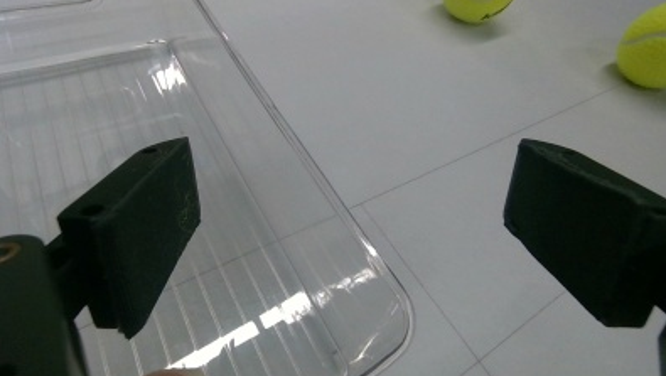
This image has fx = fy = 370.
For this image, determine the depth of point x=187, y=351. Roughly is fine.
Approximately 139 mm.
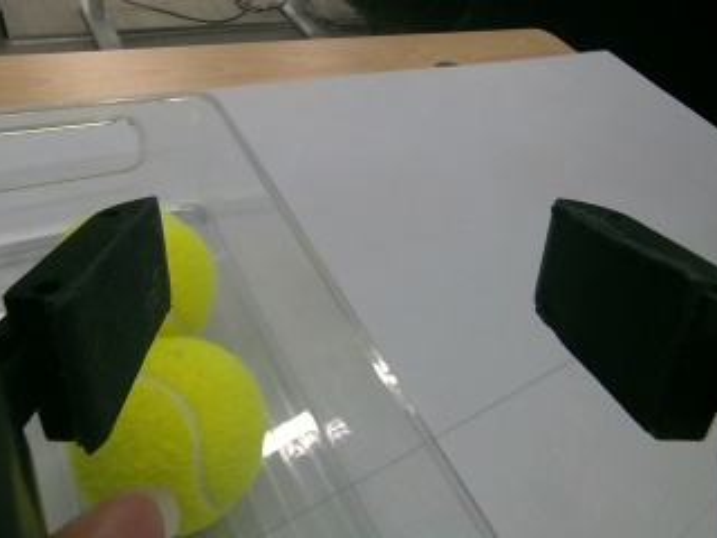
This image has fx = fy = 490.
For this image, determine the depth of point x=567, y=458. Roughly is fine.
Approximately 250 mm.
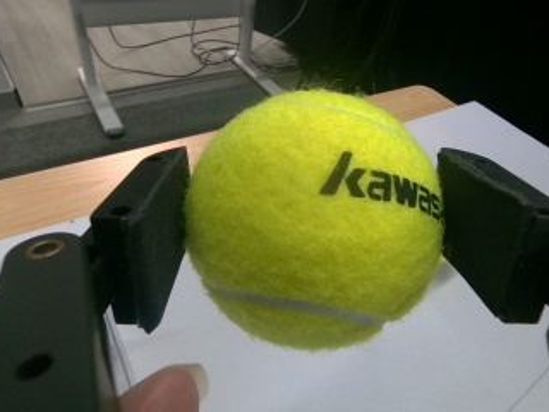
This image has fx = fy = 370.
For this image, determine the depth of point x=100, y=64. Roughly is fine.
Approximately 1890 mm.
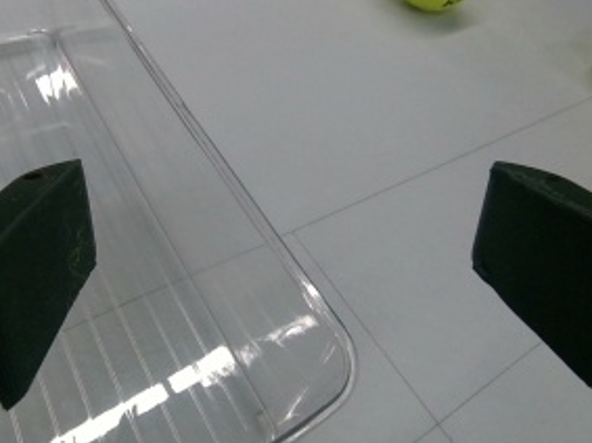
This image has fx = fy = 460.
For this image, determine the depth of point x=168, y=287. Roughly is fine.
Approximately 167 mm.
